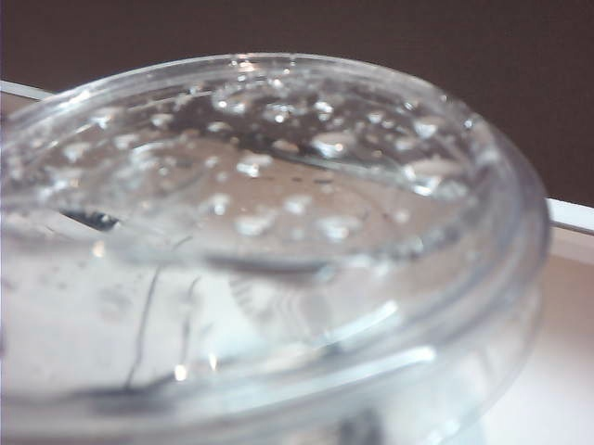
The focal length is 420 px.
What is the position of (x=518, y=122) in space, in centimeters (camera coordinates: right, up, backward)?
(11.5, 5.2, -22.6)

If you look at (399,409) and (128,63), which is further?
(128,63)

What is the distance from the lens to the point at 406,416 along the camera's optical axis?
0.517 ft

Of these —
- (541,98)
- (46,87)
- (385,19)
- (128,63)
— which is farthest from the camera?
(46,87)

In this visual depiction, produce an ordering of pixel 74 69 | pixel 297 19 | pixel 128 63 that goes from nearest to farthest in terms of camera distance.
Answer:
1. pixel 297 19
2. pixel 128 63
3. pixel 74 69

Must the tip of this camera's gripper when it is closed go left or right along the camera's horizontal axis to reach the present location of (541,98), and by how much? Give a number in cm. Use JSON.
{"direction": "right", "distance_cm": 13.0}

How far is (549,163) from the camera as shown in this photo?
228mm

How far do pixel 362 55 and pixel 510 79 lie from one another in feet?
0.277

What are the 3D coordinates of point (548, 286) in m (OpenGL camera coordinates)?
(0.122, -0.032, -0.210)

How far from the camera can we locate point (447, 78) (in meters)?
0.233

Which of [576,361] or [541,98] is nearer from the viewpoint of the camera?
[576,361]

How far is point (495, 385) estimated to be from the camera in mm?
167

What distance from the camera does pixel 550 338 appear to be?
183mm

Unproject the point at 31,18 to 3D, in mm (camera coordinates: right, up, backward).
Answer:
(-269, 202, -418)

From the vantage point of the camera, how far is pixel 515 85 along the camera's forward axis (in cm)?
21.7

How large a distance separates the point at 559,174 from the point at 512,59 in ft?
0.220

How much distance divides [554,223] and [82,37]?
1.362ft

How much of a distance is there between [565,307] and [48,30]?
0.484 metres

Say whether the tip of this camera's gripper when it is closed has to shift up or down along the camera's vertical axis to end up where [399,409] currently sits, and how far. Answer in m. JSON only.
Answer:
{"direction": "down", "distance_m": 0.034}

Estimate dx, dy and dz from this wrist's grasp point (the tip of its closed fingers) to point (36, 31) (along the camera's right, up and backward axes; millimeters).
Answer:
(-259, 228, -329)

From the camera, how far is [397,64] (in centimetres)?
24.6

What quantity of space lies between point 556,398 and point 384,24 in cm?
19.9

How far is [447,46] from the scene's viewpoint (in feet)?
0.739

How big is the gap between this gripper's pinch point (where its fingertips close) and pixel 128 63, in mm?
359

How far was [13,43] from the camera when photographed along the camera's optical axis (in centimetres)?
46.0

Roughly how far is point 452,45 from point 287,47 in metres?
0.107

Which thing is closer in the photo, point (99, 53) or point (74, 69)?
point (99, 53)
